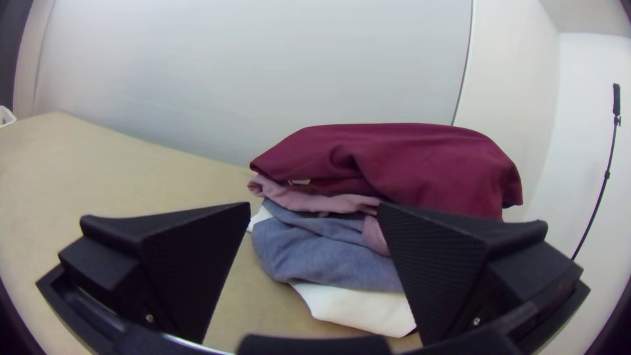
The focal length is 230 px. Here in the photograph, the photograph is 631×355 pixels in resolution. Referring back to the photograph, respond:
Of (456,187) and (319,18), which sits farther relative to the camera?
(319,18)

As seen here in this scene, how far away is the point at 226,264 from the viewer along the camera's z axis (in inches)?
3.24

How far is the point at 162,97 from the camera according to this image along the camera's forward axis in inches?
20.57

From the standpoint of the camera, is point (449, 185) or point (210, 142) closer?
point (449, 185)

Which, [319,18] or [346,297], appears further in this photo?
[319,18]

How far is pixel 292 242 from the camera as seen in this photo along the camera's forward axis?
0.787 feet

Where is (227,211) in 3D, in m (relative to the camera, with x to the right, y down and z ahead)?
(-0.036, 0.025, 0.085)

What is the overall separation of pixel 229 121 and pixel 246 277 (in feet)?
1.46

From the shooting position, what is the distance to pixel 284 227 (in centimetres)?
25.5

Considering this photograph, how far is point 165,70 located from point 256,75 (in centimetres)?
27.2

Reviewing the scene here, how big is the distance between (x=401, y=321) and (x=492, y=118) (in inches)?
31.14

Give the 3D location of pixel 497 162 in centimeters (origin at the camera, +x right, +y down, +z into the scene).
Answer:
(16.8, 1.1, 16.0)

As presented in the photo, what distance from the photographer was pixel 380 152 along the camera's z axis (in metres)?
0.20

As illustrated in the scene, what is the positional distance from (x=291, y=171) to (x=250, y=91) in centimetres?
38.2

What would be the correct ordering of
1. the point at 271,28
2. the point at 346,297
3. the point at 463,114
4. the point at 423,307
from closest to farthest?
1. the point at 423,307
2. the point at 346,297
3. the point at 271,28
4. the point at 463,114

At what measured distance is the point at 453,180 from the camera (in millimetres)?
160

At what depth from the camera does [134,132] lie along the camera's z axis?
0.53m

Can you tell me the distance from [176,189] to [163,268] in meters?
0.37

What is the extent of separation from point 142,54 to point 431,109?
36.04 inches

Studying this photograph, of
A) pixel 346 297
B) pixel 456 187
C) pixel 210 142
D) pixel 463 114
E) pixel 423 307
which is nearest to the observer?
pixel 423 307

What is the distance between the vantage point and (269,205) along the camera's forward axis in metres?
0.29

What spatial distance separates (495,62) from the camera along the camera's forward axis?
56.8 cm

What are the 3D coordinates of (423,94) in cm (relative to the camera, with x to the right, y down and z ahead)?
(33.7, -17.4, 63.7)
